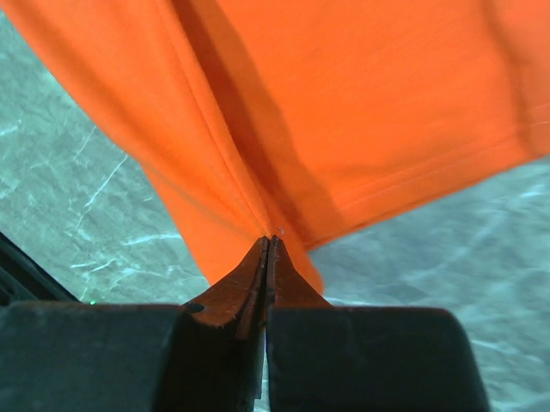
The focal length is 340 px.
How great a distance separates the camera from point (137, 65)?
166 millimetres

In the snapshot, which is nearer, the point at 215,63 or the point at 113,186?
the point at 215,63

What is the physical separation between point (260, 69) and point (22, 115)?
0.148 meters

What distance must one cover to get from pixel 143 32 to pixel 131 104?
0.121 feet

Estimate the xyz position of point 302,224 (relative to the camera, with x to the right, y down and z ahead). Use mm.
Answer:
(12, 11, 188)

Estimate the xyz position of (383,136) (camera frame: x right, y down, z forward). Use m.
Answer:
(0.048, -0.032, 0.160)

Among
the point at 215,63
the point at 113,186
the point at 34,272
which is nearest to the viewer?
the point at 215,63

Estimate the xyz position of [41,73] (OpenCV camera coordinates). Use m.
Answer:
(-0.131, -0.072, 0.183)

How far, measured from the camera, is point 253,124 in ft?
0.555

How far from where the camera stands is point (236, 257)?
0.671 feet

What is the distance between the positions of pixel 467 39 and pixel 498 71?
0.76 inches

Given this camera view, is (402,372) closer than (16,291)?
Yes

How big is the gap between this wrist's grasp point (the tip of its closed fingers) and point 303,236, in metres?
0.046

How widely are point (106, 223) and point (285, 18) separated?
0.167m

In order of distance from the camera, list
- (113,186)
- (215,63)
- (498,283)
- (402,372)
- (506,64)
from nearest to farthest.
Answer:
(402,372) < (506,64) < (215,63) < (498,283) < (113,186)

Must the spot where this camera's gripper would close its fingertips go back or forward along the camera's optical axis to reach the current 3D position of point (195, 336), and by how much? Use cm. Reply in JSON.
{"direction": "back", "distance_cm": 11.0}

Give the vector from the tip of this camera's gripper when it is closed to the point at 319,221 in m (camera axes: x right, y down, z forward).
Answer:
(0.026, -0.009, 0.036)

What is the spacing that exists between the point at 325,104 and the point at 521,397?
228 mm

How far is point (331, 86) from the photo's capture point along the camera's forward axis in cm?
15.5

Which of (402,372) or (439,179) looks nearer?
(402,372)

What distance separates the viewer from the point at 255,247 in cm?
13.1

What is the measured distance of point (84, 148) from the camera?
199mm

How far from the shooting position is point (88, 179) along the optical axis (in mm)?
208

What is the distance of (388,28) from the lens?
14.1cm

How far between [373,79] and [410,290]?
122mm

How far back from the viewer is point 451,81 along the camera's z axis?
0.474 feet

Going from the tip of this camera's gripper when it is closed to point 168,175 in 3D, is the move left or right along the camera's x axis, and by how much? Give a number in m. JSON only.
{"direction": "left", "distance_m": 0.057}
